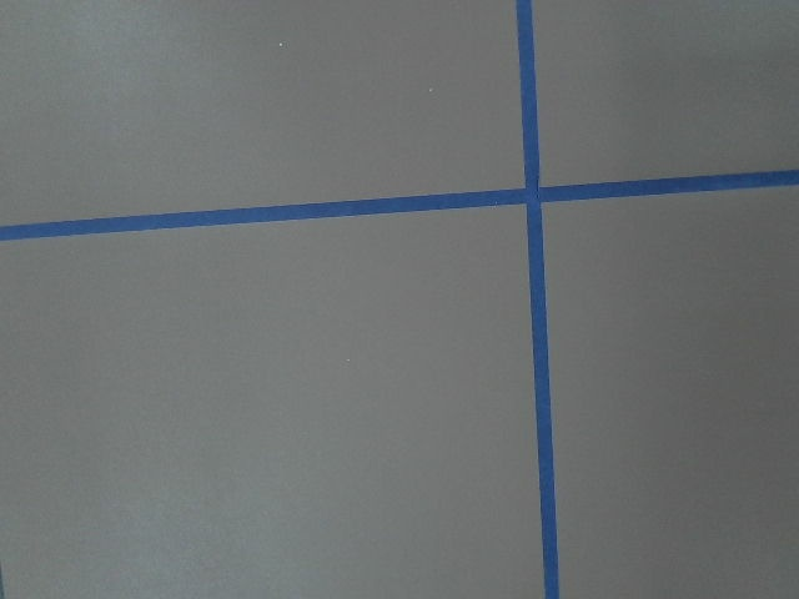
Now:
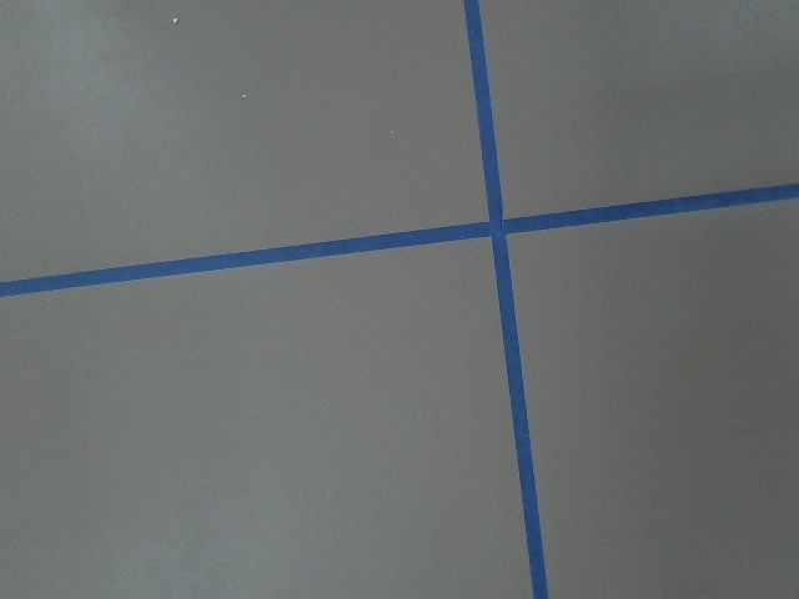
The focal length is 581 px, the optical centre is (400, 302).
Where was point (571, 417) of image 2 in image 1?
[593, 391]
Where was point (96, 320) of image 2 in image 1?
[121, 267]
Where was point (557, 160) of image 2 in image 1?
[598, 130]
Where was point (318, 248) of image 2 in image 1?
[349, 207]
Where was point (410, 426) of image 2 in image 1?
[431, 390]
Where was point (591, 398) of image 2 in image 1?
[615, 373]
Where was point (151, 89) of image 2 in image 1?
[185, 32]
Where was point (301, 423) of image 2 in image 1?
[323, 382]
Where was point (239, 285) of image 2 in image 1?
[266, 239]
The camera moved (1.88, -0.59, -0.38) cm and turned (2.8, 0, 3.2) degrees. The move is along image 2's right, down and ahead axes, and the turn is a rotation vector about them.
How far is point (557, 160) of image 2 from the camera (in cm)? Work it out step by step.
Same point in image 1: (598, 130)
Lens distortion: small
With the camera's turn undone = (598, 130) rotated by (-2.8, 0, -3.2) degrees = (586, 150)
Parallax in x = 586 − 557 = 29 px
Pixels from centre = 586 − 400 = 186 px
Depth = (focal length × move right − pixels from centre × move ahead) / parallax = (581 × 1.88 − 186 × (-0.38)) / 29 = (1092.28 − (-70.68)) / 29 = 1162.96 / 29 = 40.1 cm
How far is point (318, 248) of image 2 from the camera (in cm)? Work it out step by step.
Same point in image 1: (349, 207)
Lens distortion: small
With the camera's turn undone = (349, 207) rotated by (-2.8, 0, -3.2) degrees = (345, 239)
Parallax in x = 345 − 318 = 27 px
Pixels from centre = 345 − 400 = -55 px
Depth = (focal length × move right − pixels from centre × move ahead) / parallax = (581 × 1.88 − (-55) × (-0.38)) / 27 = (1092.28 − 20.9) / 27 = 1071.38 / 27 = 39.7 cm
